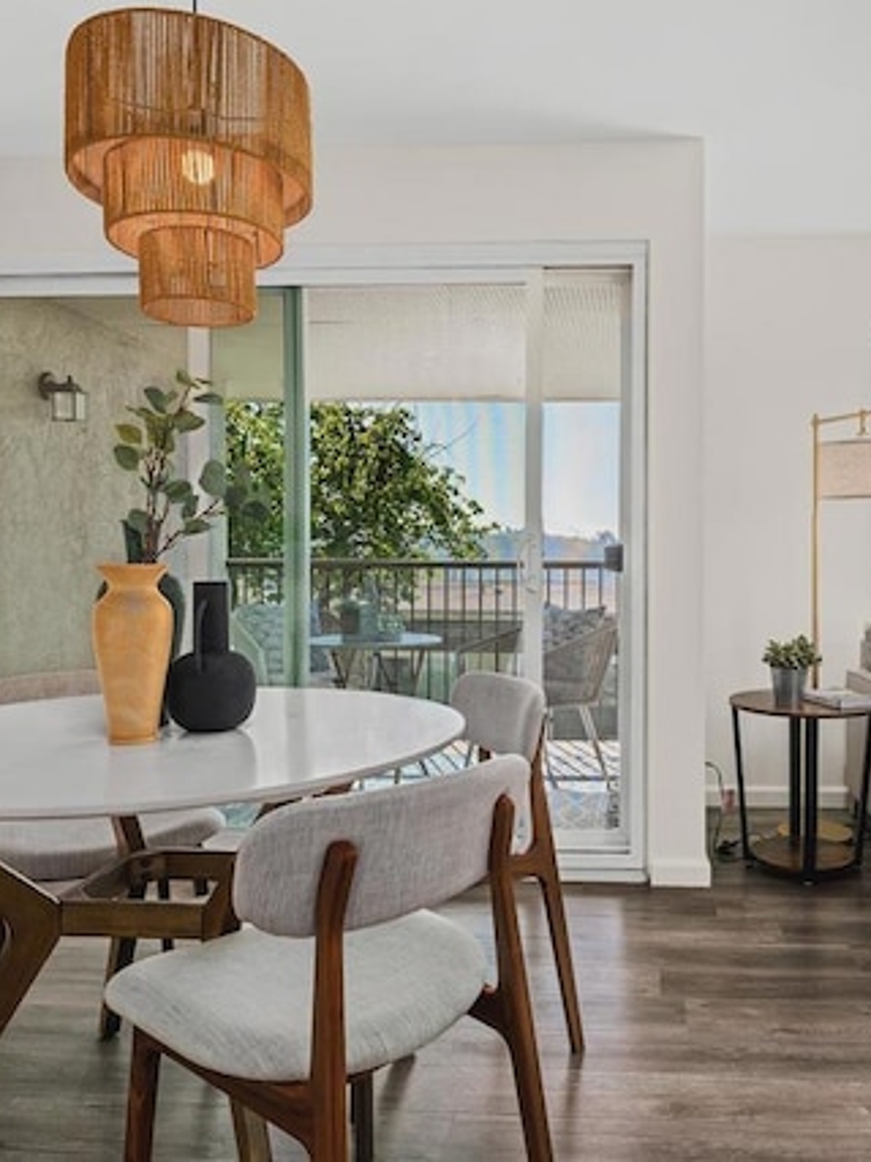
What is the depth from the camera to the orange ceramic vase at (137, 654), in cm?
184.0
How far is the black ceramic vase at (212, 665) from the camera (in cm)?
191.1
